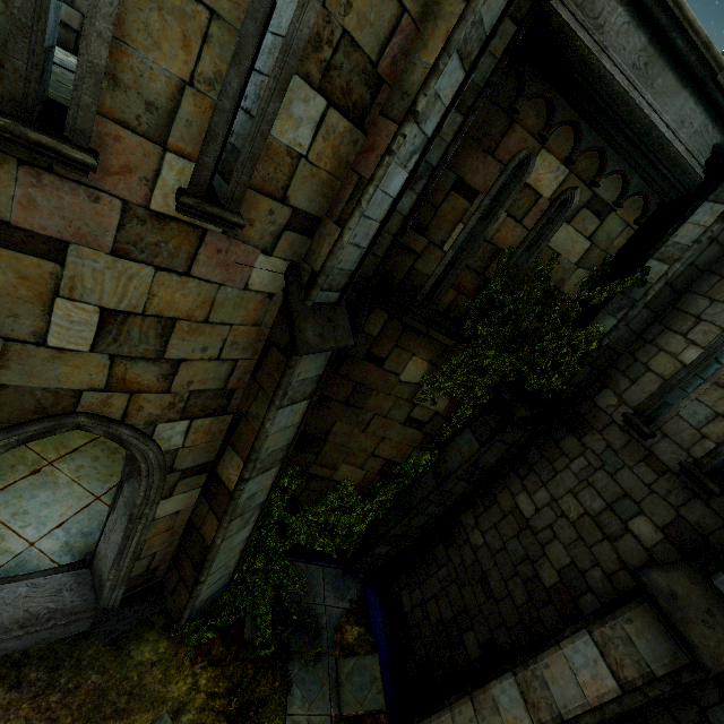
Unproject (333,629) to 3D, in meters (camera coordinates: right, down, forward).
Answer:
(-0.55, 5.12, 6.93)

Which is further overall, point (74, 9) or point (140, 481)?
point (74, 9)

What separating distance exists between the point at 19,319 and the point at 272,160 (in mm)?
2284

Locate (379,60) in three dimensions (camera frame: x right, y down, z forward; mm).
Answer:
(144, -2482, 2980)

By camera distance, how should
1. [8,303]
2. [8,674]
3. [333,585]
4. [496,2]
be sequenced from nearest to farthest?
[8,303]
[496,2]
[8,674]
[333,585]

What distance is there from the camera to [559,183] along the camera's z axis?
17.2ft

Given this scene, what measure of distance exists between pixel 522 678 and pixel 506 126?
6954mm

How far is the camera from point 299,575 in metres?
7.42

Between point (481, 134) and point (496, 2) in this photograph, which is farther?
point (481, 134)

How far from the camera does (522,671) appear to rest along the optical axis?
4449 mm

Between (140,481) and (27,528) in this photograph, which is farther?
(27,528)

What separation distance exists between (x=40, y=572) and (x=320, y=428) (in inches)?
185

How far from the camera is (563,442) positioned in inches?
238

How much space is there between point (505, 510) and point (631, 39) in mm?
6853

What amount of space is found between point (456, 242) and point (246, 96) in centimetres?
353

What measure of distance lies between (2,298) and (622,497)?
7049 mm

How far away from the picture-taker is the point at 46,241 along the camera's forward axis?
254 cm

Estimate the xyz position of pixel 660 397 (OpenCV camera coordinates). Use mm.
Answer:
(4210, 503, 5113)

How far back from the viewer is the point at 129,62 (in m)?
2.18

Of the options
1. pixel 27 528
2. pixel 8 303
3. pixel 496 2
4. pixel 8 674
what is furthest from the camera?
pixel 27 528

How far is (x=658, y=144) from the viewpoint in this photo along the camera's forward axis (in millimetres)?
4832

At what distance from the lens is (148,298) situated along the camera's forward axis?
309cm

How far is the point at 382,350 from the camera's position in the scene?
242 inches
